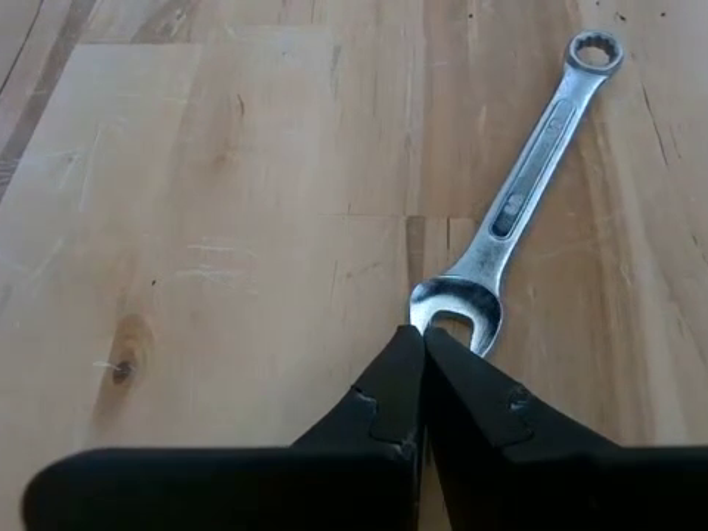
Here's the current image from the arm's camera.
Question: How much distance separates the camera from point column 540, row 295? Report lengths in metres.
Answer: It's roughly 0.116 metres from the lens.

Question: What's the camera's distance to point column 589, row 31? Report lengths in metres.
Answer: Maybe 0.151 metres.

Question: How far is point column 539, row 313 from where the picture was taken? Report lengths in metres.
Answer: I'd estimate 0.114 metres.

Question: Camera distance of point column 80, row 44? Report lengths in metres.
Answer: Approximately 0.171 metres.

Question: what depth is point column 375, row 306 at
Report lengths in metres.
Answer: About 0.119 metres from the camera.

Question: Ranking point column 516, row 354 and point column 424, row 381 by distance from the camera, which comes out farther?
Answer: I think point column 516, row 354.

